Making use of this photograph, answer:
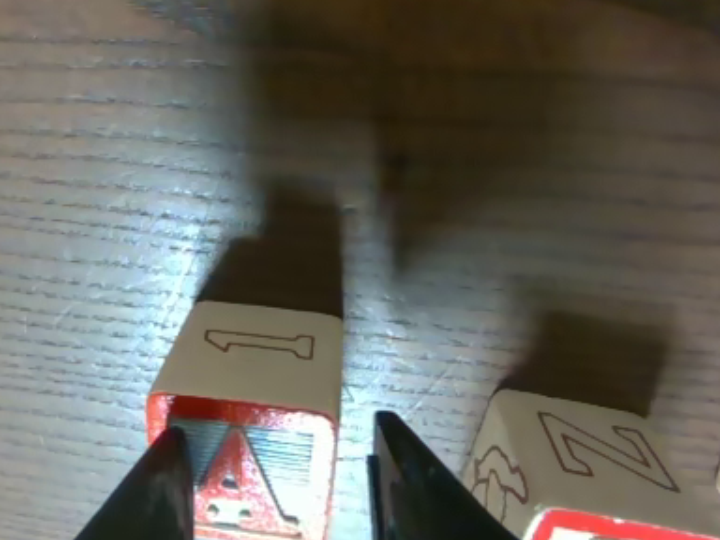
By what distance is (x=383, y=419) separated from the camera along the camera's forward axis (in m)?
0.095

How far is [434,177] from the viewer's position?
0.107 meters

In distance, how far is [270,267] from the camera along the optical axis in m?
0.113

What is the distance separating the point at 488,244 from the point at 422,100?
0.028 meters

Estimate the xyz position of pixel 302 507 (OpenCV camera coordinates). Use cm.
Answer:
(-0.9, 3.8, 9.9)

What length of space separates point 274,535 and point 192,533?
0.048 feet

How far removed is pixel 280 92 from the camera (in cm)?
10.0

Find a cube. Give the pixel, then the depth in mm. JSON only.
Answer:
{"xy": [239, 465], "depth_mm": 95}

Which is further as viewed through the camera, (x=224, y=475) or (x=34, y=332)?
(x=34, y=332)

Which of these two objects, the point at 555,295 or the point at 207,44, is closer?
the point at 207,44

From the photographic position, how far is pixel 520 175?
0.352ft

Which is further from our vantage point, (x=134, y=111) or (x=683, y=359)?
(x=683, y=359)

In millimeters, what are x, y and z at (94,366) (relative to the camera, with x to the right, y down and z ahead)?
(-56, 20, 121)

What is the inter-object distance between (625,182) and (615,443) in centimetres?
4.6

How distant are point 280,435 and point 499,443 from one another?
44 mm

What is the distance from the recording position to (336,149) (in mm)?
104

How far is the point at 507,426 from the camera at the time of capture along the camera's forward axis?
0.115 m

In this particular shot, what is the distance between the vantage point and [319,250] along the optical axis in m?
0.112
